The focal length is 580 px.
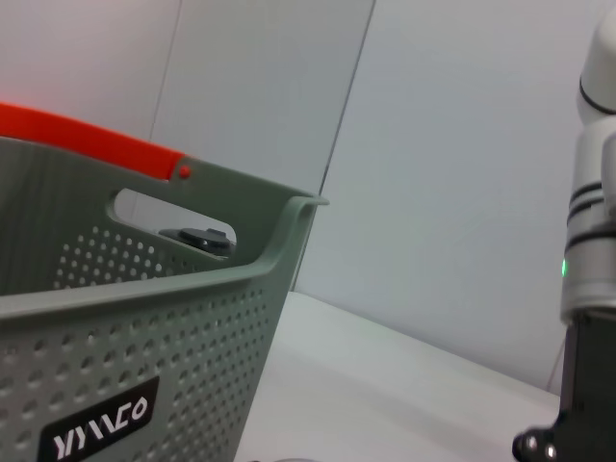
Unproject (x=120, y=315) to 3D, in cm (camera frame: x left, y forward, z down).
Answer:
(6.3, 20.5, 2.8)

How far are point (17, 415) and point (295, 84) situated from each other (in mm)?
632

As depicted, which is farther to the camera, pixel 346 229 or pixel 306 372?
pixel 346 229

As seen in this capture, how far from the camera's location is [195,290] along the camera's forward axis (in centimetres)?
23.5

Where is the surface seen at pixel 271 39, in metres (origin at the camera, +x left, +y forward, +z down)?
(0.035, 0.677, -0.224)

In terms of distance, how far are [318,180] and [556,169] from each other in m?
0.33

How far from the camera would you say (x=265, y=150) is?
74.0 centimetres

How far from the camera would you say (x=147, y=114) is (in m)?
0.54

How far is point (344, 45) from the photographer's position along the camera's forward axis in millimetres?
825

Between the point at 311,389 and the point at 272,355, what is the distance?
0.244ft

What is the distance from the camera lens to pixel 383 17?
839 millimetres

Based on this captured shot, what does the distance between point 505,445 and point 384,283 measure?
0.35 metres

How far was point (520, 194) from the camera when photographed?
0.80 m

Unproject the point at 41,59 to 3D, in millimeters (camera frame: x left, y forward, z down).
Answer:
(189, 432, -128)

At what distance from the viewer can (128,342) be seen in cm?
21.4

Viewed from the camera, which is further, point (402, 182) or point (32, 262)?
point (402, 182)

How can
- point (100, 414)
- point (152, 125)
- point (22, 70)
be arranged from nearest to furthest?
point (100, 414)
point (22, 70)
point (152, 125)

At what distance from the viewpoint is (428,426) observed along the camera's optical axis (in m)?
0.54

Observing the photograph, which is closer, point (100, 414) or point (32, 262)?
point (100, 414)

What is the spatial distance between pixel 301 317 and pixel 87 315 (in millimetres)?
610

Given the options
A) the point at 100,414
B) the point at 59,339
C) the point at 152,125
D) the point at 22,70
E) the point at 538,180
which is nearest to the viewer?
the point at 59,339

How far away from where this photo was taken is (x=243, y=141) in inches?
27.15

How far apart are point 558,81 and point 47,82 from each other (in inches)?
24.51
